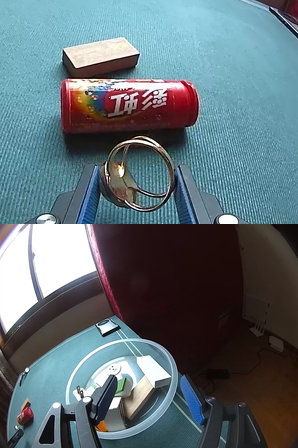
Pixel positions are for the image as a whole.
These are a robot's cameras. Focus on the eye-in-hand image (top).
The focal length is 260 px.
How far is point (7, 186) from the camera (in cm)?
12.8
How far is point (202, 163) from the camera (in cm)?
17.2
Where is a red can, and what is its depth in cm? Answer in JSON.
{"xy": [129, 105], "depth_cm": 15.7}
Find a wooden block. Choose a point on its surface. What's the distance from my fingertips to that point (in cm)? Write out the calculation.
Where the fingertips would meet: pixel (134, 171), depth ~ 13.1 cm
Wooden block: pixel (100, 55), depth ~ 20.4 cm
Forward = object depth - fingertip depth = 20.4 - 13.1 = 7.3 cm
Right of the fingertips ~ -2.7 cm
Down from the fingertips ~ -7.3 cm
Straight-line distance = sqrt(forward**2 + right**2 + down**2) = sqrt(7.3**2 + (-2.7)**2 + (-7.3)**2) = 10.7 cm
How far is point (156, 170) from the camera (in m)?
0.160
